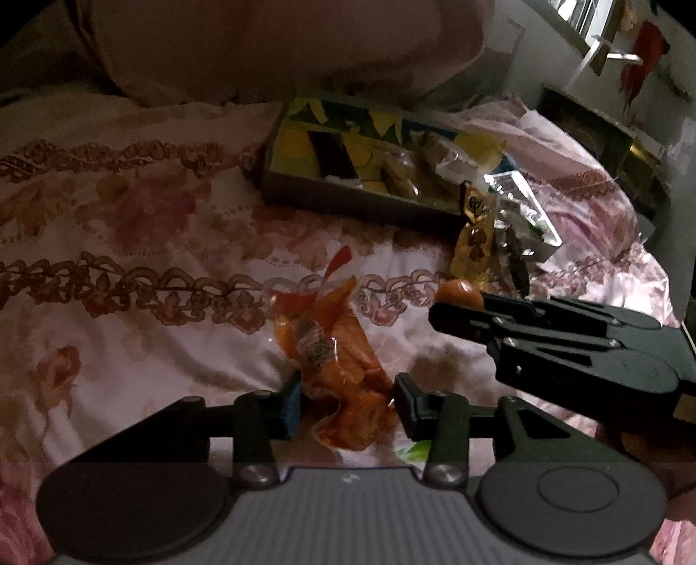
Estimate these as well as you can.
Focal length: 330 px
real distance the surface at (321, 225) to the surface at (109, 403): 215 millimeters
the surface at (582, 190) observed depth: 476 millimeters
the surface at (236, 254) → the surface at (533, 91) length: 1157 millimeters
